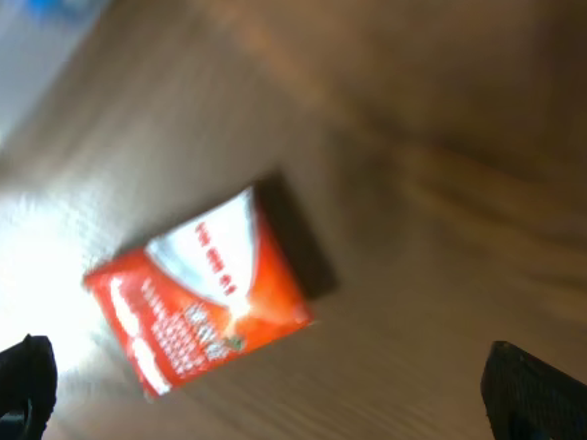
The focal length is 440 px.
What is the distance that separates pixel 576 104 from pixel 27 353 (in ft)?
0.833

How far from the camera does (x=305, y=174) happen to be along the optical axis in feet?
0.726

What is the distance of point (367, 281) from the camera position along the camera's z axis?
23.5 cm

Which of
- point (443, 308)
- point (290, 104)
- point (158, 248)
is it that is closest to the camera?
point (158, 248)

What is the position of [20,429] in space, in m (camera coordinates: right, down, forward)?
(-0.054, 0.041, 0.082)

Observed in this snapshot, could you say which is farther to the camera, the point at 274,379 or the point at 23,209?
the point at 274,379

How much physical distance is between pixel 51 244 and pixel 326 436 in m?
0.187

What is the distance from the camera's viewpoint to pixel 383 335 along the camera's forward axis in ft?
0.792

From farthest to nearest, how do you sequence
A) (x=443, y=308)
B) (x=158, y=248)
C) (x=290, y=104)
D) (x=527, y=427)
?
1. (x=443, y=308)
2. (x=290, y=104)
3. (x=158, y=248)
4. (x=527, y=427)

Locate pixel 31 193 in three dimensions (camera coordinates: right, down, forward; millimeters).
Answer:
(-134, -14, 214)

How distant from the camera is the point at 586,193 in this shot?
232mm

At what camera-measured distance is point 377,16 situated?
0.684 ft

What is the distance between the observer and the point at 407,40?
0.212m

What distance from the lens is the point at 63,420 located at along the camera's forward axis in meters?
0.240

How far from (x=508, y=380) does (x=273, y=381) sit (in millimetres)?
174

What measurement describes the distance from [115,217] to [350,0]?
0.158 metres

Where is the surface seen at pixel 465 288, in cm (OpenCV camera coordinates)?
(9.2, 3.7, 23.9)

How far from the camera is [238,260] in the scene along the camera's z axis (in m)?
0.194

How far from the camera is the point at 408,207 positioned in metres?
0.228

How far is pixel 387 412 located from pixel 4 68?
0.272 metres

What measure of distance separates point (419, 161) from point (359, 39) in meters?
0.067

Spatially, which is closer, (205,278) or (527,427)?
(527,427)

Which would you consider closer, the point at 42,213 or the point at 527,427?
the point at 527,427
